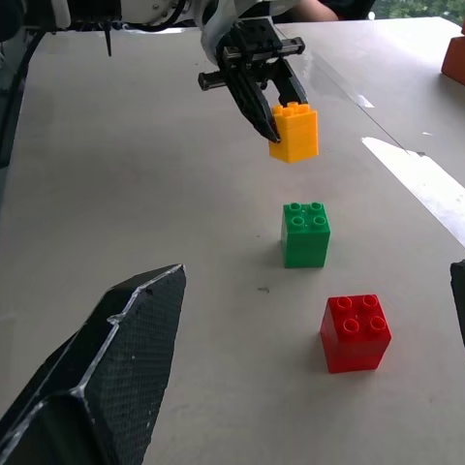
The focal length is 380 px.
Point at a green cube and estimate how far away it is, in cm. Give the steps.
Position in the image: (306, 232)
Endpoints: (305, 204), (305, 266)
Apparent span = 266 − 204 = 62 px
Actual span ≈ 4.6 cm
Distance from the camera = focal length × actual span ÷ apparent span = 380 × 4.6 ÷ 62 = 28.2 cm
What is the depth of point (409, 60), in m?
0.608
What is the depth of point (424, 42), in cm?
68.4
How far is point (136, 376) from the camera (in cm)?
7.0
